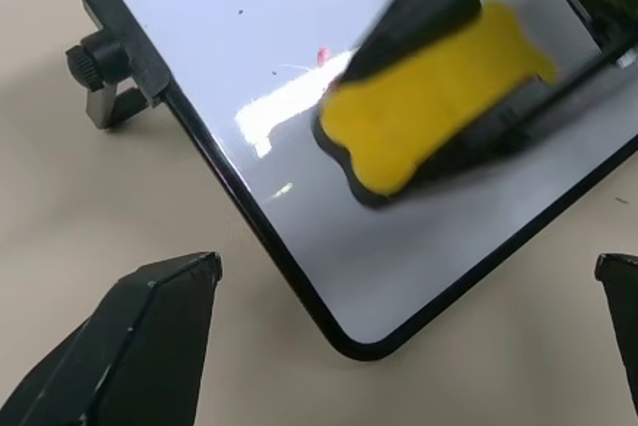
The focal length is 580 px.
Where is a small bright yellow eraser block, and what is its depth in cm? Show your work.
Pixel: (391, 119)
Edges: (348, 152), (520, 31)
Size in the image = sqrt((520 - 348)**2 + (152 - 31)**2) = 210 px
Physical size ~ 5.7 cm
Distance from the camera = focal length * physical size / size in the image = 580 * 5.7 / 210 = 15.7 cm
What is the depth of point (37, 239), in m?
0.185
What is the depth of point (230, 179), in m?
0.155
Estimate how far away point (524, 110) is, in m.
0.145
